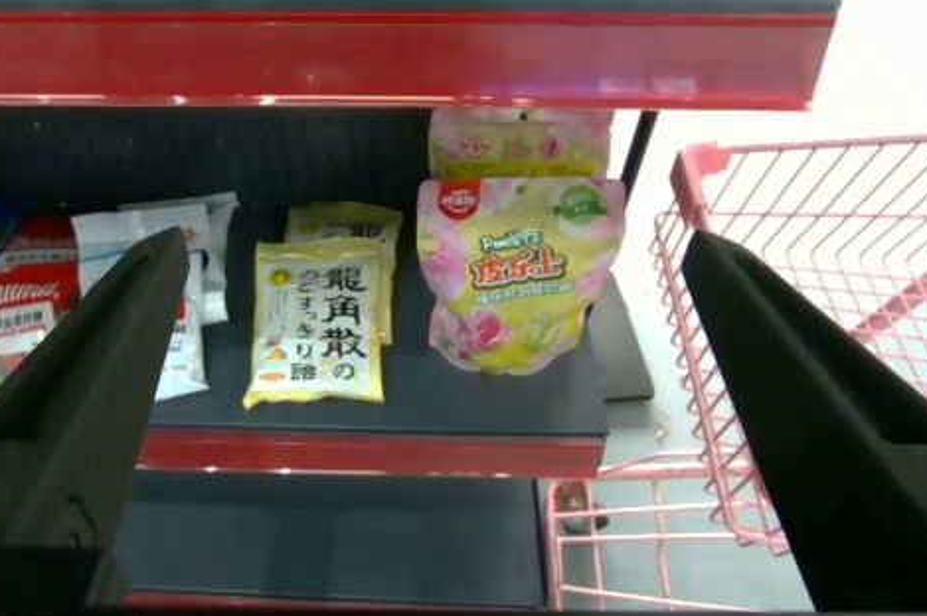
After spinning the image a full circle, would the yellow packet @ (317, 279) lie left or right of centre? left
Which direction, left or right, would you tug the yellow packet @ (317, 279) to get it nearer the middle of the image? right
